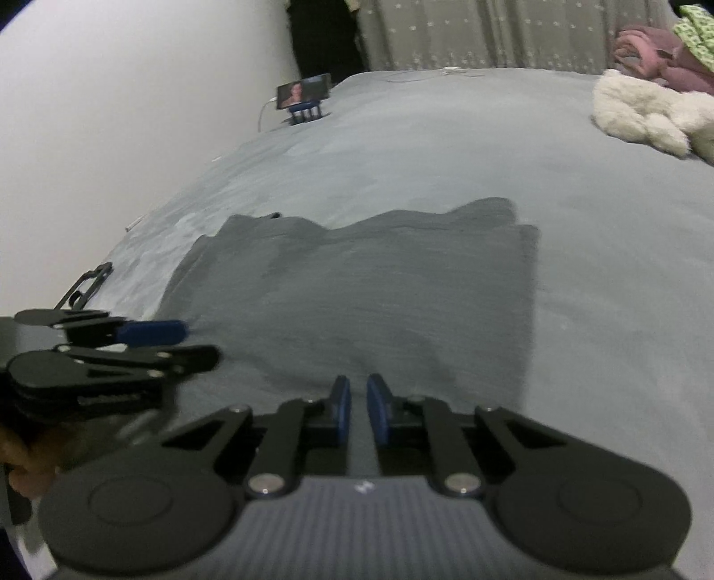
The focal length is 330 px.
Q: Report the depth value at pixel (286,288). Give it in cm. Digits only.
A: 23.9
Q: Which of pixel (135,274) and pixel (110,440) is at the front, depth-wise?
A: pixel (110,440)
Q: From where this photo was taken, how far away is pixel (537,456) (cm)? Digits only.
A: 5.9
Q: What's the distance to pixel (637,201) from the camera position (cm)? Digits only.
A: 23.0
Q: Estimate the camera's range to pixel (200,202). Give it in cm. Digits only.
A: 45.1
